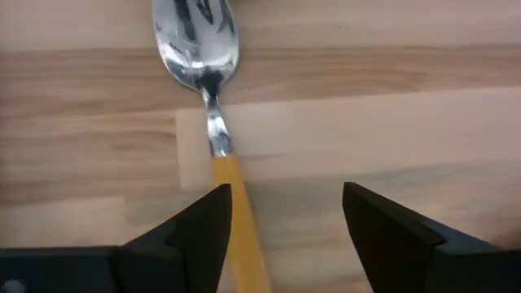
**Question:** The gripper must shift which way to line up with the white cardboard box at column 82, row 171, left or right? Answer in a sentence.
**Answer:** There isn't a white cardboard box in this view.

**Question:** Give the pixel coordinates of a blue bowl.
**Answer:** I'd need a view that shows the blue bowl, and this one doesn't.

**Question:** Find the spoon. Give the pixel, then the depth in mm.
**Answer:** column 207, row 98, 146 millimetres

